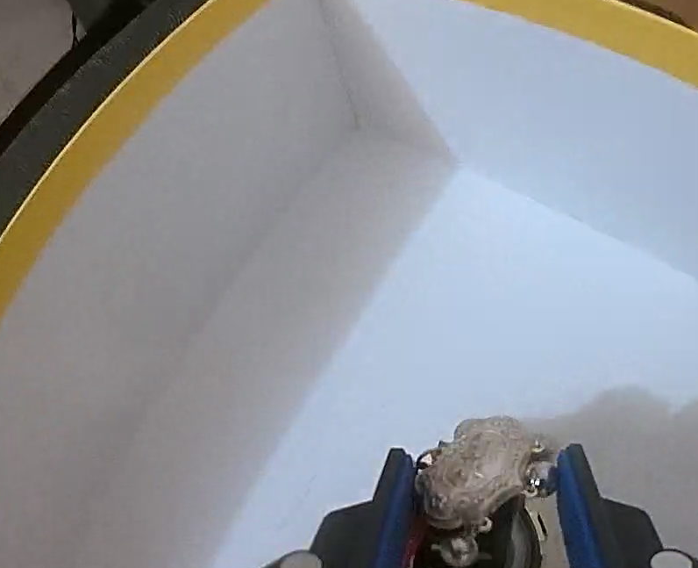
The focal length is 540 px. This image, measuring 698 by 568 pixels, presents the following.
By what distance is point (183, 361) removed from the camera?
213mm

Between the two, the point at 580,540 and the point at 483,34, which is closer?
the point at 580,540

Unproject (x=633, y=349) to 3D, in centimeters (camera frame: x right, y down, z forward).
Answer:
(10.3, 2.3, 17.6)

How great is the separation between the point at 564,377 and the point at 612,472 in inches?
1.53

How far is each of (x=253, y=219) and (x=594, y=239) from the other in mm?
136

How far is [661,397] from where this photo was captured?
0.166m

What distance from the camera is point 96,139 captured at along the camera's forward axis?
0.459 feet

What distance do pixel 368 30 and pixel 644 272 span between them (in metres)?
0.140

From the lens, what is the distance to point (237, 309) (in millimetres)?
221

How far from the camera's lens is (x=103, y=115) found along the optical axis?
138 mm

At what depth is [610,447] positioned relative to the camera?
0.164 metres

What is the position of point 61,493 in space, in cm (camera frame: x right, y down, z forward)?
(-11.4, 7.3, 17.3)

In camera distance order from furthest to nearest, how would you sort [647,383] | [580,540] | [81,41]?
[81,41] > [647,383] > [580,540]

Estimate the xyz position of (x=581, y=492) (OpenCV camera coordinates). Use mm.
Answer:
(43, 39, 89)

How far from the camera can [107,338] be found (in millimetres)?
173

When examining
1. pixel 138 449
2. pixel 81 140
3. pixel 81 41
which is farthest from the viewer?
pixel 81 41

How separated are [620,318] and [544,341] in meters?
0.031

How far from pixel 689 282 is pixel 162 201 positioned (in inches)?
7.69

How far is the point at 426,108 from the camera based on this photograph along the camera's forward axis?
20.3 centimetres

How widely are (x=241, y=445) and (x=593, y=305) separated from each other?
0.474 feet

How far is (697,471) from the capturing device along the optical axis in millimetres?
151

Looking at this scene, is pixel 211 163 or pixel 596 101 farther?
pixel 211 163

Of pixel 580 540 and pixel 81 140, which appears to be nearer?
pixel 580 540
